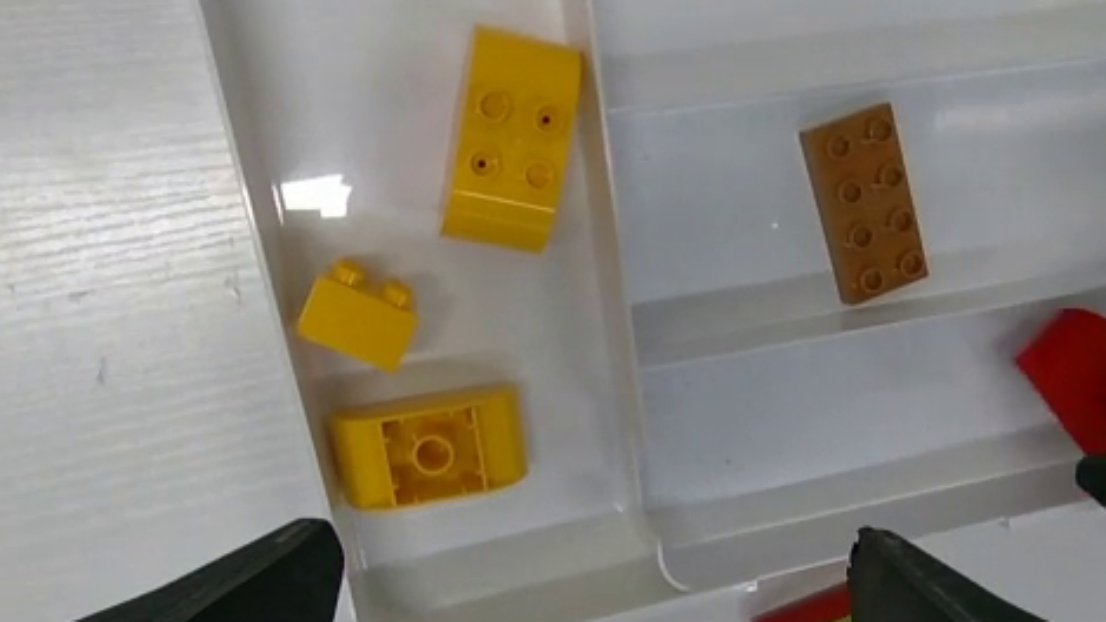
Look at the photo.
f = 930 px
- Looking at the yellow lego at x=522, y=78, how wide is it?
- Probably around 3.1 centimetres.
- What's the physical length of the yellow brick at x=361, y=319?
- Roughly 3.1 centimetres at its longest.
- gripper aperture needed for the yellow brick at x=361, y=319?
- My estimate is 2.2 centimetres.
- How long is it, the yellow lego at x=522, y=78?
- Roughly 6.0 centimetres at its longest.
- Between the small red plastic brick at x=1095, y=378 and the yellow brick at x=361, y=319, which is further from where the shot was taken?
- The small red plastic brick lies farther out.
